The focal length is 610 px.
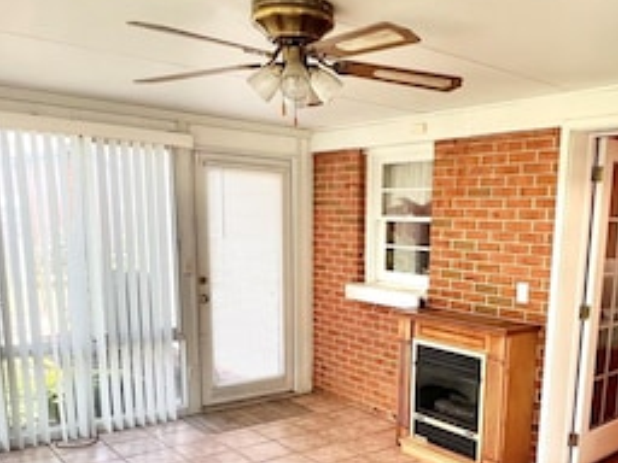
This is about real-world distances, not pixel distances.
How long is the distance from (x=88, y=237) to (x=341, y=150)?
79.7 inches

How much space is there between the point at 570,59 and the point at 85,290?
133 inches

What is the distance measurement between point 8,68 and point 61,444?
2.33m

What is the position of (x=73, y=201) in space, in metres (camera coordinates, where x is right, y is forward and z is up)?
(-1.48, 4.51, 0.12)

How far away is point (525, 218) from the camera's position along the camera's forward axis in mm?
3672

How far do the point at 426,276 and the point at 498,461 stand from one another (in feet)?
5.28

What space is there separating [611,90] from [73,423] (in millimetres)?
4027

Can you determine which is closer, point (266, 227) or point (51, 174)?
point (51, 174)

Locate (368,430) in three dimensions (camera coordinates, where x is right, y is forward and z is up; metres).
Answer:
(0.46, 4.43, -1.52)

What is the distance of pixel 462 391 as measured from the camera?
366cm

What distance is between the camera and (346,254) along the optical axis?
5.24 metres

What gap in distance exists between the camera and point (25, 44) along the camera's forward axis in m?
3.32

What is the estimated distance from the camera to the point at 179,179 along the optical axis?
16.0 feet

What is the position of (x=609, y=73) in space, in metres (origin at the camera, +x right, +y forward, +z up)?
(1.50, 3.02, 0.76)

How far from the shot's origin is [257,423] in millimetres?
4693

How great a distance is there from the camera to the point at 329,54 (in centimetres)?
235

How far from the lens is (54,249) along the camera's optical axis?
4419mm

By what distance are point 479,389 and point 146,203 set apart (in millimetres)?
2700

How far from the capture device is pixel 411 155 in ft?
15.5
